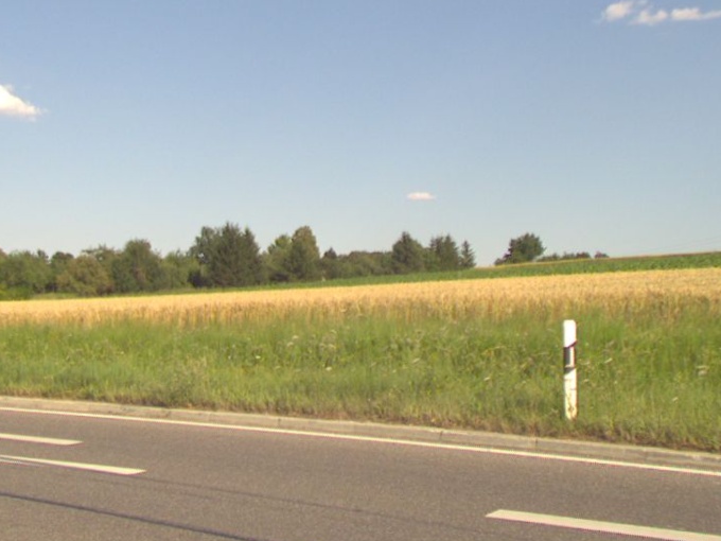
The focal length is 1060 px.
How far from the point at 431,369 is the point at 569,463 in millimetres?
4582

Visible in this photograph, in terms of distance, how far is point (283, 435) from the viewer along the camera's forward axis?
10924 mm

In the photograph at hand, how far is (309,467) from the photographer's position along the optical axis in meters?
8.91

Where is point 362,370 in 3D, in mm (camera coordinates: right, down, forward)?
(-13, 1332, 14620)

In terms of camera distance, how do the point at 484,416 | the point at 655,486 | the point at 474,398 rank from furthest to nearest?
1. the point at 474,398
2. the point at 484,416
3. the point at 655,486

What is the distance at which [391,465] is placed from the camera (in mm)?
8909

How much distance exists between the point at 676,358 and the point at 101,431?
6.70m

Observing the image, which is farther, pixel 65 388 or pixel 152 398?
pixel 65 388

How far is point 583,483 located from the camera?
8.14 m

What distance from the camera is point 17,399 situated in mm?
13919

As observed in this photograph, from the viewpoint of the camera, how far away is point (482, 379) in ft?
42.2

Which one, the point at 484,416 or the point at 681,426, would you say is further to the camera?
the point at 484,416

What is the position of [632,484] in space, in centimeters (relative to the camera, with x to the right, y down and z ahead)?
(194, 151, 797)

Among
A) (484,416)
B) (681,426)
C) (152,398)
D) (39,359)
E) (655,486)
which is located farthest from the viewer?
(39,359)

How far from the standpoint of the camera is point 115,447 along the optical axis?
10149mm

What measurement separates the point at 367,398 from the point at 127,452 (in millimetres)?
2891

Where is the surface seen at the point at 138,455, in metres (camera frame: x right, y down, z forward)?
(-2.03, 1.64, 9.43)

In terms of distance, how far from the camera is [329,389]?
12043mm

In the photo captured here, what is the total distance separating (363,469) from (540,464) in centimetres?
150

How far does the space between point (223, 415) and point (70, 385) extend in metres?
2.91

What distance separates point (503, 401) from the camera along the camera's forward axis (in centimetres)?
1076

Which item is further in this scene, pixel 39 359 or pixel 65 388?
pixel 39 359

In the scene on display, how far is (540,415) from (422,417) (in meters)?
1.15
